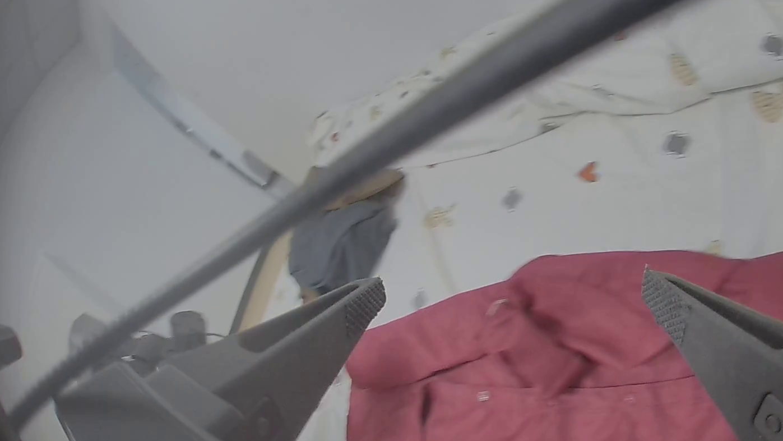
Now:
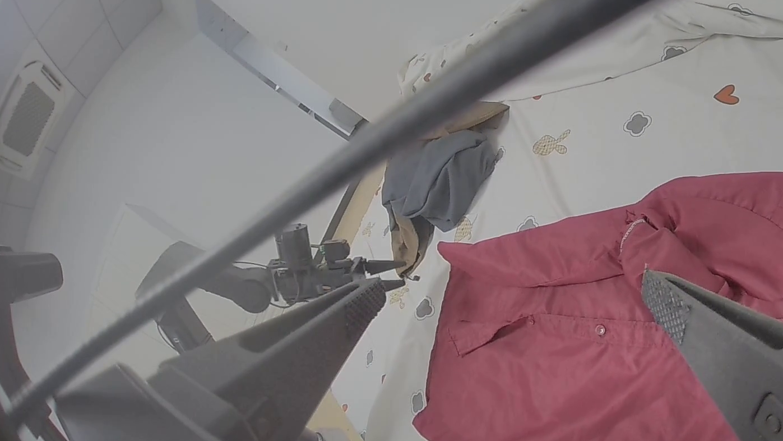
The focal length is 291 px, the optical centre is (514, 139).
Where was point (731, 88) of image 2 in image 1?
[593, 166]
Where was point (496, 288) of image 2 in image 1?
[394, 357]
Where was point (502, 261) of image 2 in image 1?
[397, 332]
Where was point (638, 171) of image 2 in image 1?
[510, 247]
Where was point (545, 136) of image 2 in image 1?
[435, 207]
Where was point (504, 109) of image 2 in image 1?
[401, 177]
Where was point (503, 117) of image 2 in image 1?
[400, 186]
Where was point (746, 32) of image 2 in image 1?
[610, 109]
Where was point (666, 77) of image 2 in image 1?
[540, 152]
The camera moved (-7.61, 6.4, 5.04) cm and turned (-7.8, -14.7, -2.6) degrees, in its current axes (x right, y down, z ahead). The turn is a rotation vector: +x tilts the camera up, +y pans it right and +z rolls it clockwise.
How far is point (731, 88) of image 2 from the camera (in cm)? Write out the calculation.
Match in image 1: (593, 166)
Lens distortion: too large to triangulate
Depth by eye ~ 35.6 cm
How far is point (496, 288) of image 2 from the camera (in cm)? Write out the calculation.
Match in image 1: (394, 357)
Lens distortion: too large to triangulate
Depth by eye ~ 44.2 cm
